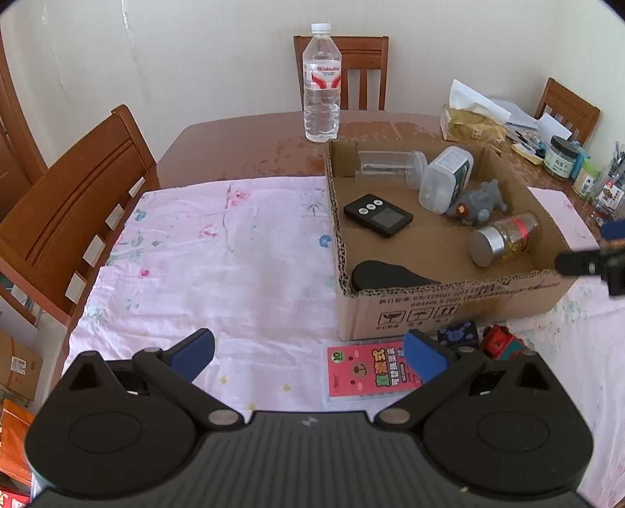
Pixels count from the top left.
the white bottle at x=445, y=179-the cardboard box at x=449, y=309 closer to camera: cardboard box
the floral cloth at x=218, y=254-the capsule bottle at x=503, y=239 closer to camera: capsule bottle
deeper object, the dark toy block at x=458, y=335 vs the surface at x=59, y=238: surface at x=59, y=238
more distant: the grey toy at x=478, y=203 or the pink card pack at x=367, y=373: grey toy
